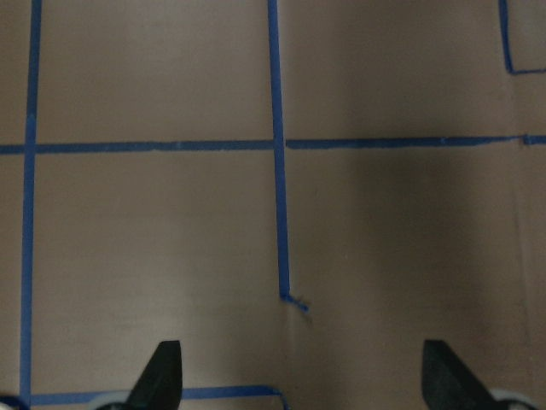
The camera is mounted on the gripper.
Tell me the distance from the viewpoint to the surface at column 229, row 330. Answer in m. 0.372
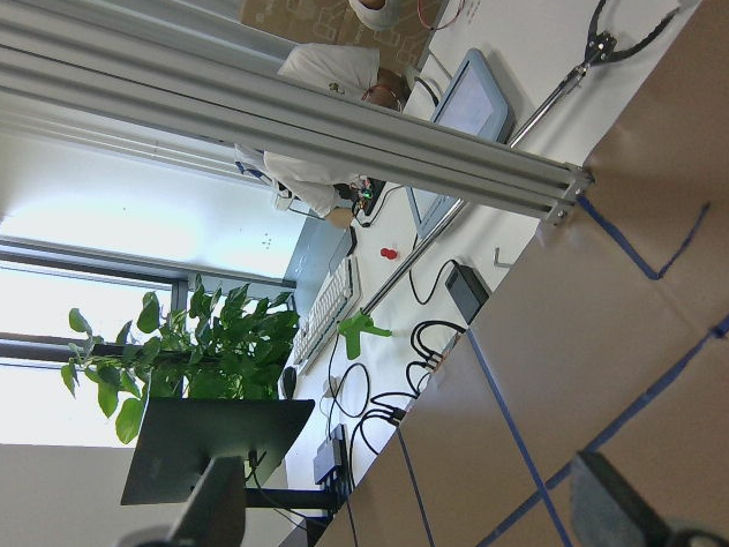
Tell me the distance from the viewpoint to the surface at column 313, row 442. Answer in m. 1.411
